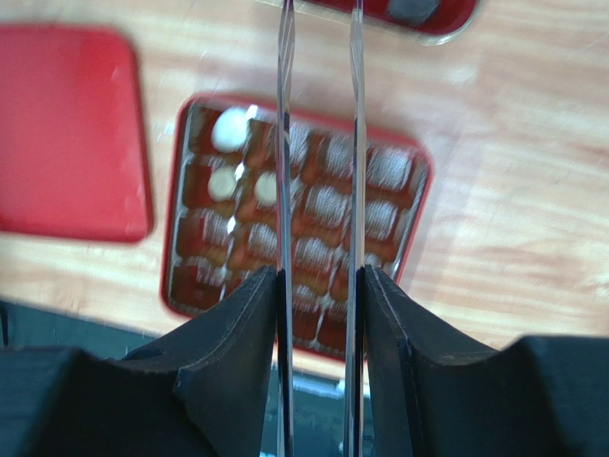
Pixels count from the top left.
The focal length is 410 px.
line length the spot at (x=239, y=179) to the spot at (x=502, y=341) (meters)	0.273
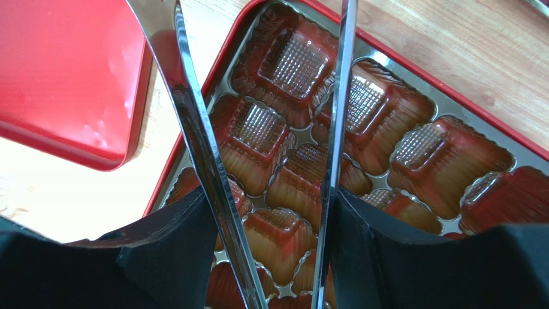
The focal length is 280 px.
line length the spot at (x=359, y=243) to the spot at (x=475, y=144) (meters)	0.088
